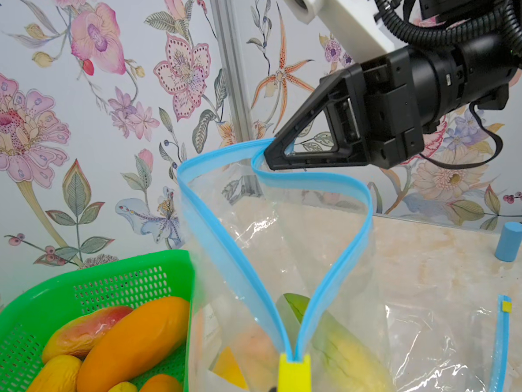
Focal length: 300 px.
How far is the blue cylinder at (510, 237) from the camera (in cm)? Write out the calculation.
Real span ≈ 6.4 cm
Endpoints: (502, 260), (516, 222)
Span in pixels = √((516 - 502)² + (260 - 222)²) = 40 px
Distance from the camera = focal length · real span / span in pixels = 300 · 6.4 / 40 = 48.0 cm
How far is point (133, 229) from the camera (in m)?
0.598
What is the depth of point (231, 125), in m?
0.799
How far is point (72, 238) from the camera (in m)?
0.502
